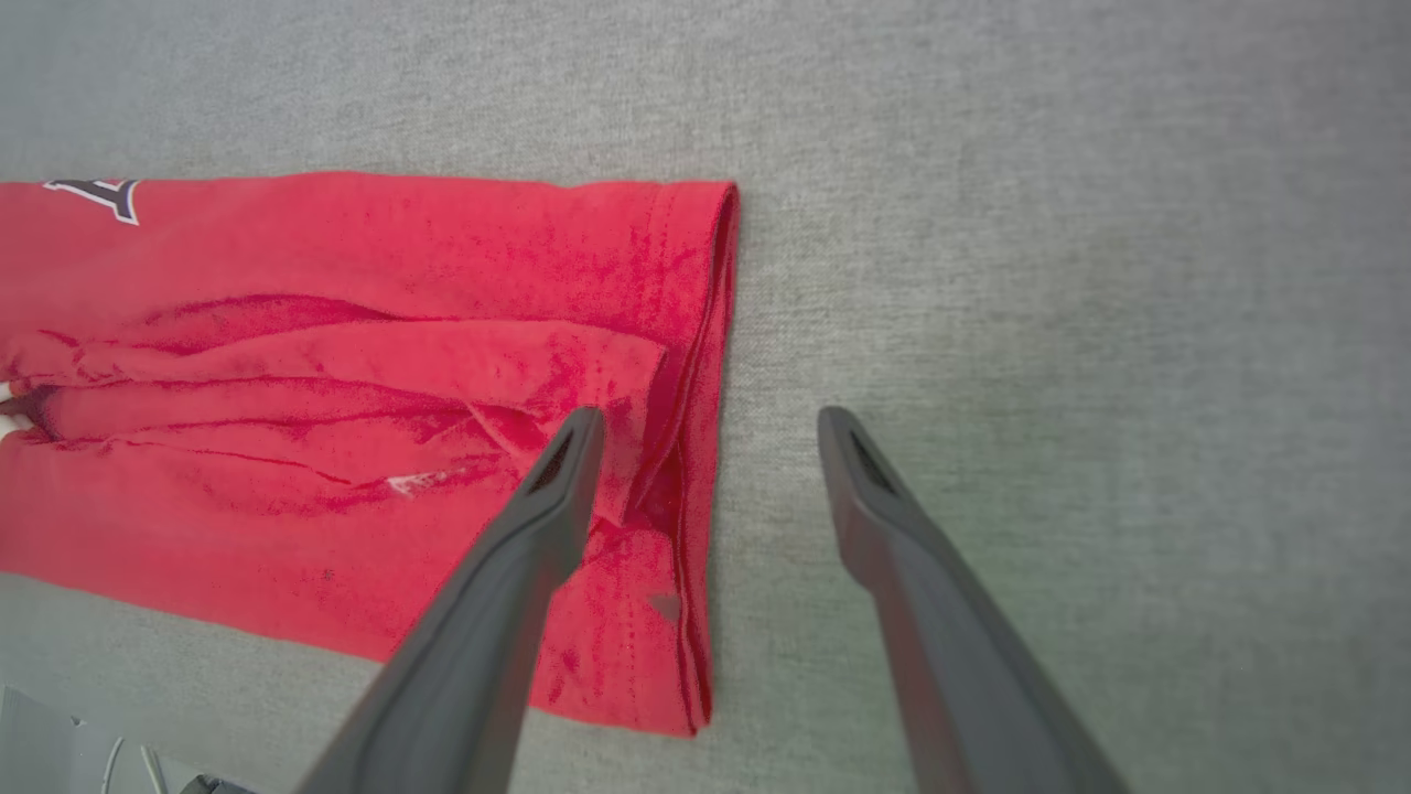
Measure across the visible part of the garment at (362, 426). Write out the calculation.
Physical size ~ 14.3 cm
Edge pixels: (356, 653), (369, 176)
Size in the image = sqrt((369 - 356)**2 + (653 - 176)**2) = 477 px
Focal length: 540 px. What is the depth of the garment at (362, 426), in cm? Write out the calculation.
Distance = focal length * physical size / size in the image = 540 * 14.3 / 477 = 16.2 cm
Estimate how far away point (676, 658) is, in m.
0.125
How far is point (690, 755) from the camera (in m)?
0.132
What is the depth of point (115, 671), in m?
0.200
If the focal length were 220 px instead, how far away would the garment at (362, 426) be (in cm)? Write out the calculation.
Distance = focal length * physical size / size in the image = 220 * 14.3 / 477 = 6.6 cm
